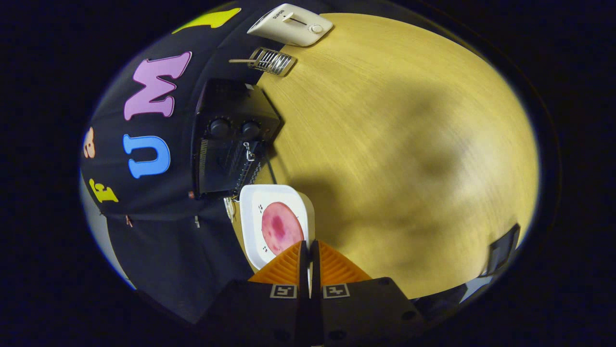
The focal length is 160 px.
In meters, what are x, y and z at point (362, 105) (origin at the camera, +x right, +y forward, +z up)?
(0.074, 0.199, 0.119)

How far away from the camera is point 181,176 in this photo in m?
0.653

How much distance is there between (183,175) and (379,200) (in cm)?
96.0

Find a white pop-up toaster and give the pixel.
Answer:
(291, 25)

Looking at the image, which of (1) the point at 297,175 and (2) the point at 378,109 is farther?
(1) the point at 297,175

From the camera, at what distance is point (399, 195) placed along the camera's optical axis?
16.9cm

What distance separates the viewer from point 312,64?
25.0 cm

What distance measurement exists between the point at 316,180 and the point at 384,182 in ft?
0.377

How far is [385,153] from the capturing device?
0.180 meters

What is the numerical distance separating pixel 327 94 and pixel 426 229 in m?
0.283

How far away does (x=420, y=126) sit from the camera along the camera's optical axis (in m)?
0.141

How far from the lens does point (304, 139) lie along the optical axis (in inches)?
11.07

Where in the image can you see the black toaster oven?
[231,111]

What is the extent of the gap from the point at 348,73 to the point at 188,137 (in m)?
0.728

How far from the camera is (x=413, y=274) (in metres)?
0.139

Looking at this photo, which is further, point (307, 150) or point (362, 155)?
point (307, 150)

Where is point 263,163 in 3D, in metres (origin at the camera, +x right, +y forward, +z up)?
(-0.124, 0.380, 0.036)

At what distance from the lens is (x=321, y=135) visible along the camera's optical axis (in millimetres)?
255

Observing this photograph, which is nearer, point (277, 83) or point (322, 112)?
point (322, 112)

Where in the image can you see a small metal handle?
[249,154]

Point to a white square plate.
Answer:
[252, 226]

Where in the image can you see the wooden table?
(409, 144)

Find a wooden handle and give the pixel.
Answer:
[241, 61]
